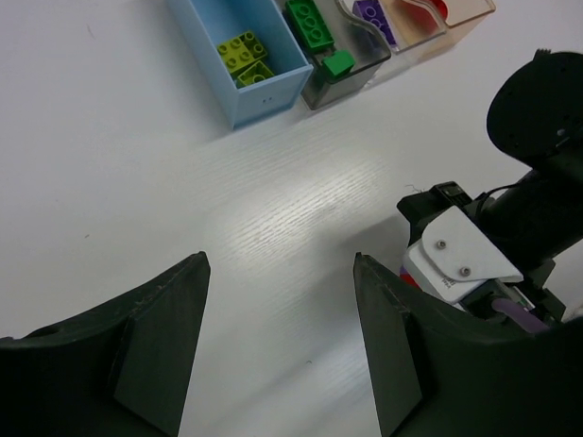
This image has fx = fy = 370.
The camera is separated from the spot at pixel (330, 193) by 386 millimetres.
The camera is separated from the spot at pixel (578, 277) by 437 millimetres.
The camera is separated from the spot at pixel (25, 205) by 319 millimetres.
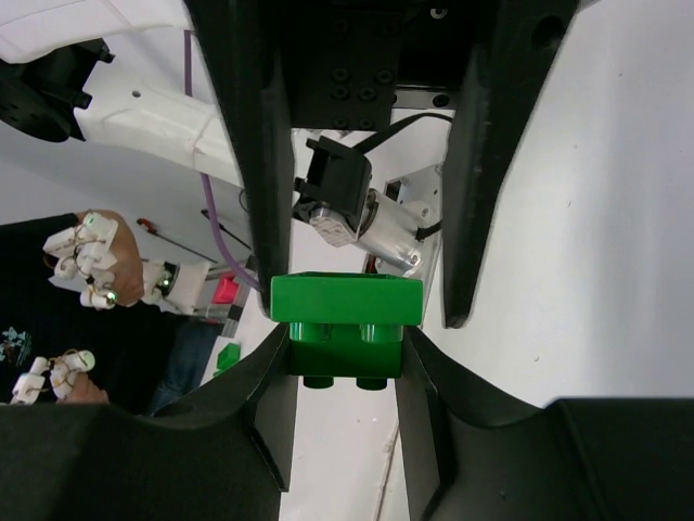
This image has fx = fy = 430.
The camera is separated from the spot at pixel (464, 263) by 123 millimetres.
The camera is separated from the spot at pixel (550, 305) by 340 millimetres.
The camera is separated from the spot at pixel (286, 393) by 111 millimetres.
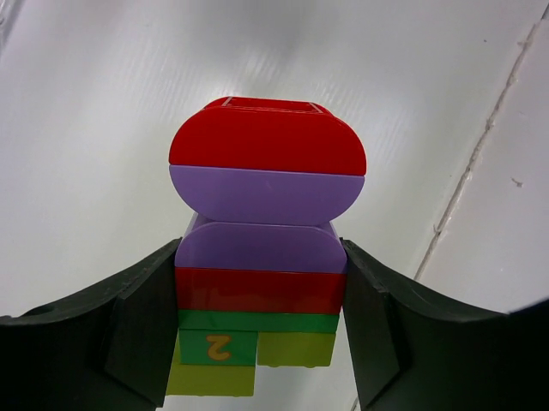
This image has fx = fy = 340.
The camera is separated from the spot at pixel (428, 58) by 258 millimetres.
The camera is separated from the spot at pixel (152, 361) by 103 millimetres.
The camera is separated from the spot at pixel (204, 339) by 132 millimetres.
